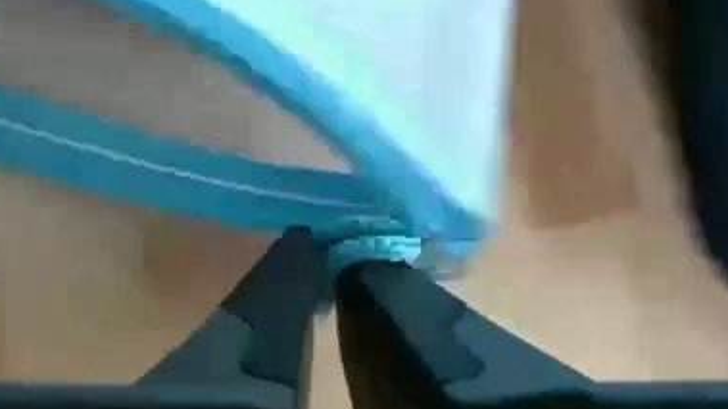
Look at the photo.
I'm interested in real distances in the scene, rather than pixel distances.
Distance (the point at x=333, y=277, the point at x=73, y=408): 6.4 cm.
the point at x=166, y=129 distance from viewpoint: 15.4 cm.
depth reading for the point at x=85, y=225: 14.2 cm.
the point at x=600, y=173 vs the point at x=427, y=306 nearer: The point at x=427, y=306.
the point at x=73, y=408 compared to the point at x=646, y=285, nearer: The point at x=73, y=408.
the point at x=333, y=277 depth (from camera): 9.6 cm.
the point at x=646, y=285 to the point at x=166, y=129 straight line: 17.1 cm.
